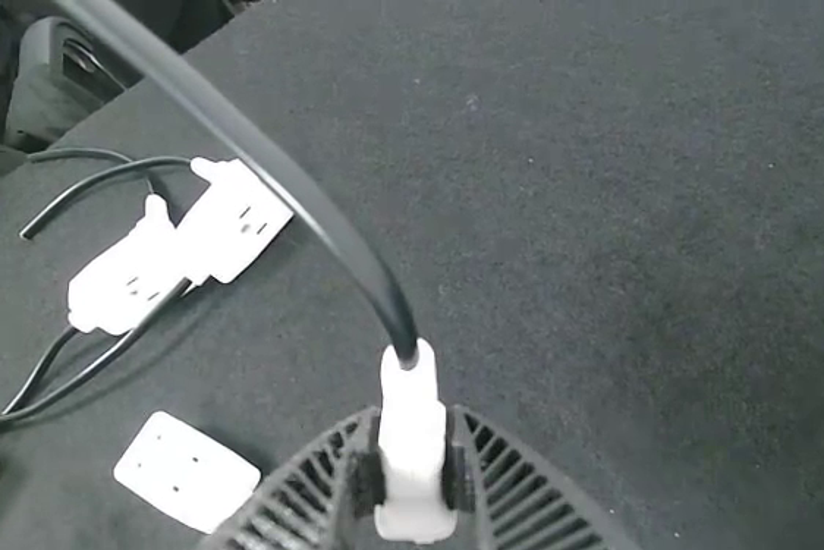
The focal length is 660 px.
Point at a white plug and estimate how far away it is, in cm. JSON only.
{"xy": [412, 462], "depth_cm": 12.5}
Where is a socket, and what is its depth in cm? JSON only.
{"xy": [188, 470], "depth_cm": 24.3}
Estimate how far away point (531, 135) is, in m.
0.270
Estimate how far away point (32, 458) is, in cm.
28.8
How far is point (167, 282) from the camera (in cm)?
28.7
